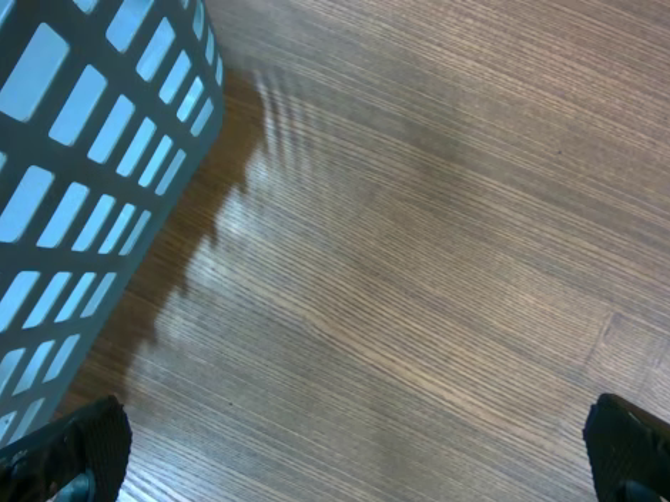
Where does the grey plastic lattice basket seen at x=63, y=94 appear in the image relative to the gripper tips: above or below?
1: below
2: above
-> 2: above
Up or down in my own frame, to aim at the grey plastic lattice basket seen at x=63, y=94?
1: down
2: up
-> 2: up
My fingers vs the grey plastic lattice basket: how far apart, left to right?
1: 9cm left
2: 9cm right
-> 1: 9cm left
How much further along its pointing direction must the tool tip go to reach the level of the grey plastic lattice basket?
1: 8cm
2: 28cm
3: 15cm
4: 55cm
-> 1: 8cm
